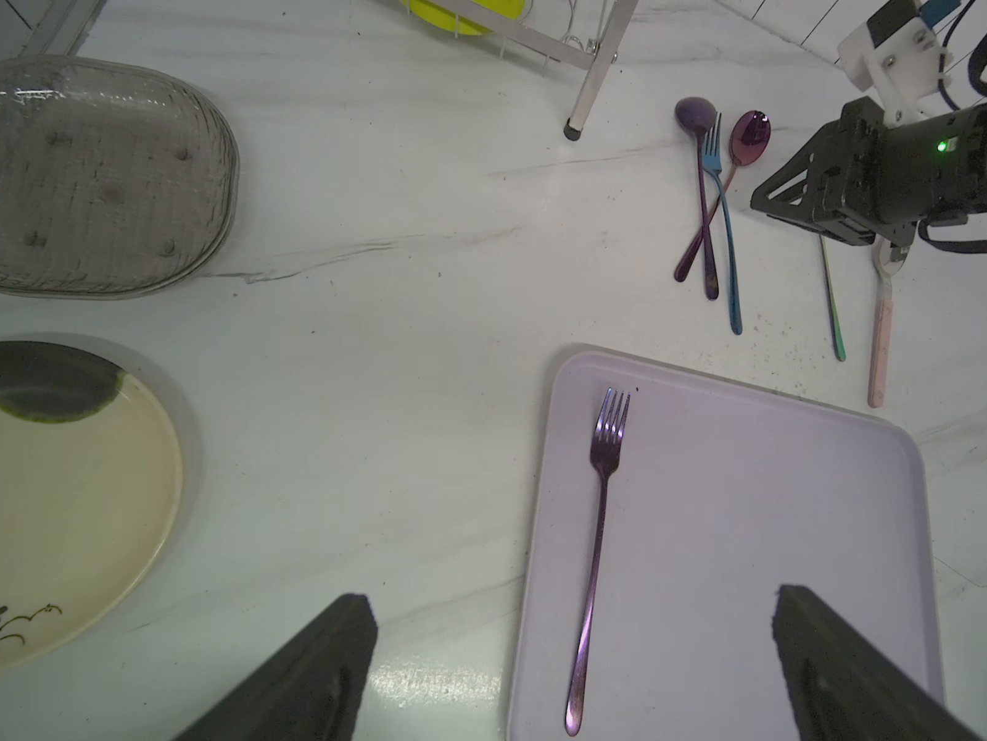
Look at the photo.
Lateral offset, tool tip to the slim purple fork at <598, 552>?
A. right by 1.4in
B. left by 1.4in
A. right by 1.4in

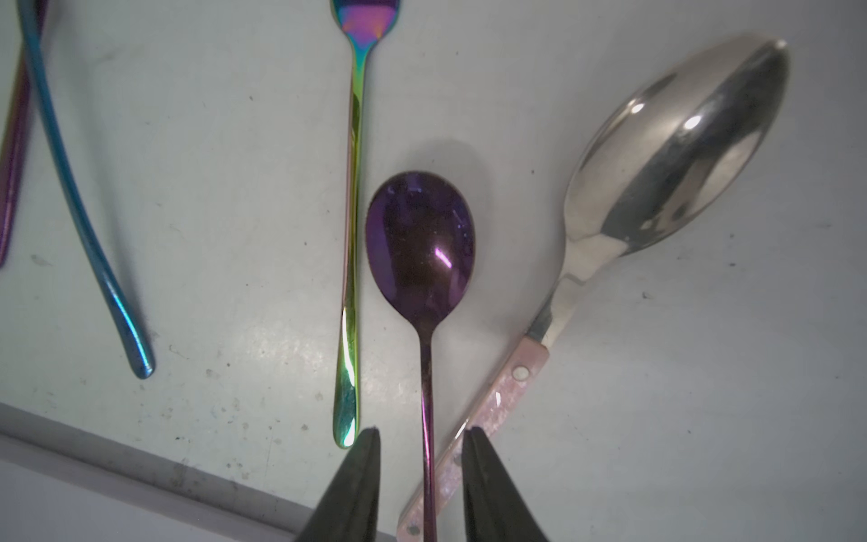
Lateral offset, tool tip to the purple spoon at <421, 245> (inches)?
left by 0.1in

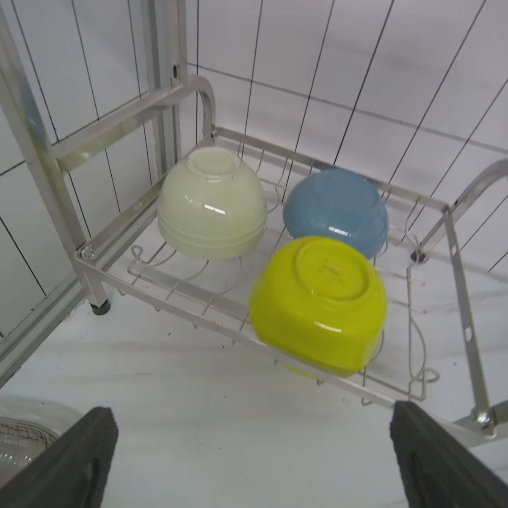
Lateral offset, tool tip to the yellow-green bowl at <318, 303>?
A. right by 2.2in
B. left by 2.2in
A. right by 2.2in

